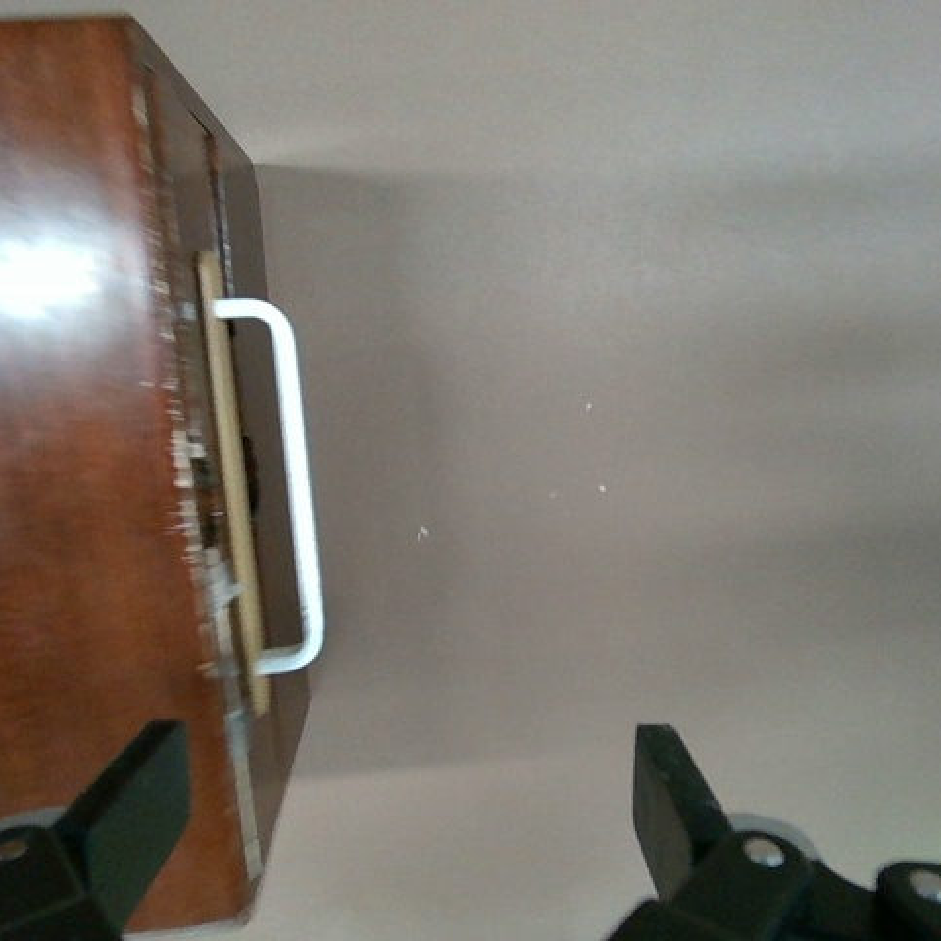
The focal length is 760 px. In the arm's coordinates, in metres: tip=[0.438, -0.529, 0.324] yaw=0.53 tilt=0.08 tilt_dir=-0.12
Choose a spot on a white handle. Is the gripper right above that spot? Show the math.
White handle: pixel (238, 308)
Where the gripper would land: (410, 504)
Gap right in the image: about -0.070 m
Gap up in the image: about 0.113 m
Image right, in the arm's axes = (cos(yaw), sin(yaw)) = (cos(0.53), sin(0.53)) = (0.863, 0.506)
Image up, in the arm's axes = (-sin(yaw), cos(yaw)) = (-0.506, 0.863)
Move = gap right * image right + gap up * image up = -0.070 * (0.863, 0.506) + 0.113 * (-0.506, 0.863) = (-0.118, 0.062) m
Target = tip + move = (0.438, -0.529) + (-0.118, 0.062) = (0.320, -0.467) m
Length of the move = sqrt((-0.118)^2 + 0.062^2) = 0.133 m
Lined up (within 0.02 m)? 0.133 >= 0.02, so no
